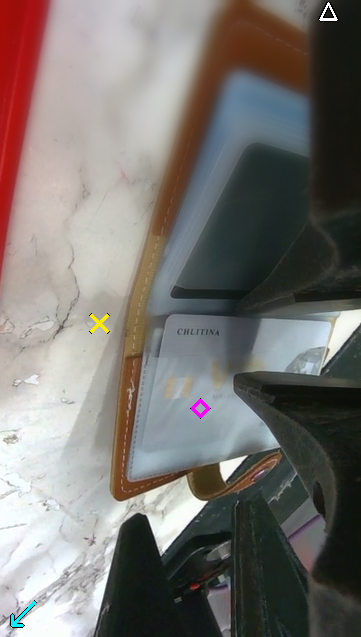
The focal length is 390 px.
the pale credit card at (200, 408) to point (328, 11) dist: 135 millimetres
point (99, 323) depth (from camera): 130 millimetres
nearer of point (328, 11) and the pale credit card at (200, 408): Point (328, 11)
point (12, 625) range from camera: 254 millimetres
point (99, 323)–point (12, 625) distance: 252 millimetres
